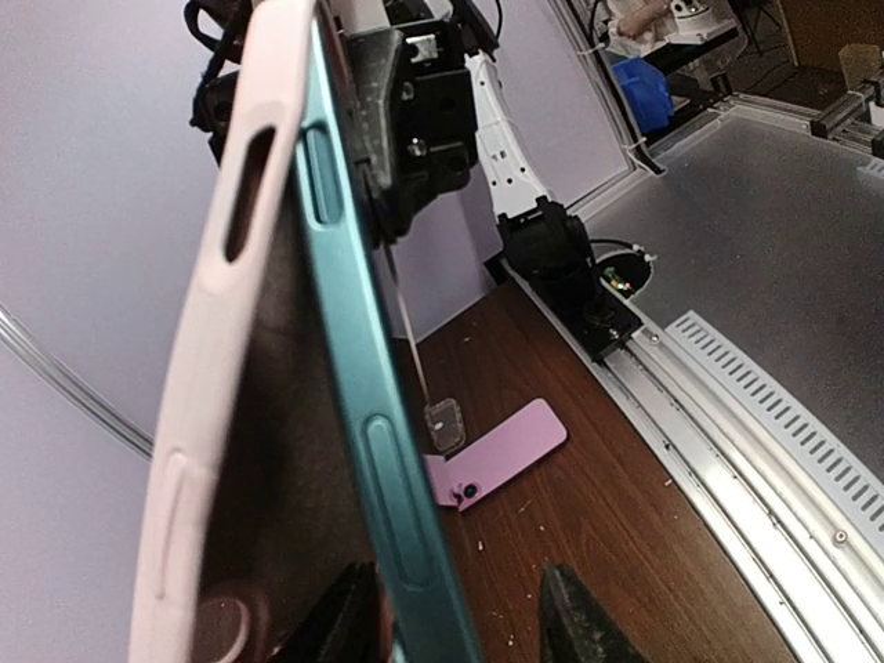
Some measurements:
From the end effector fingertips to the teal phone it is 4.1 cm.
